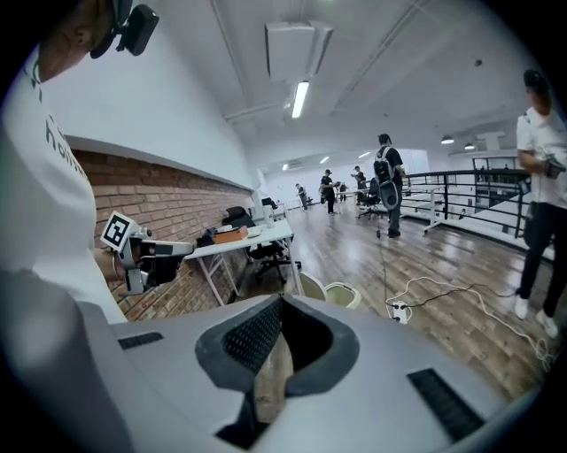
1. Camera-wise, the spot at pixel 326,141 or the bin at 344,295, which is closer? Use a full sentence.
Measured from the camera, the closer of the spot at pixel 326,141 and the bin at 344,295 is the bin at 344,295.
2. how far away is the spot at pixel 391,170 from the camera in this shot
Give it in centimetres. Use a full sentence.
The estimated depth of the spot at pixel 391,170 from the camera is 168.4 centimetres.
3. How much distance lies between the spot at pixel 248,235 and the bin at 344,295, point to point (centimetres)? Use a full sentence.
The 3D distance between the spot at pixel 248,235 and the bin at 344,295 comes to 76.8 centimetres.
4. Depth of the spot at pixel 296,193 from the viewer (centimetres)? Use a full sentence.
Measured from the camera, the spot at pixel 296,193 is 564.2 centimetres away.
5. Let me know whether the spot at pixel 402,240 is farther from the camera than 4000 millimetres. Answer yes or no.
no
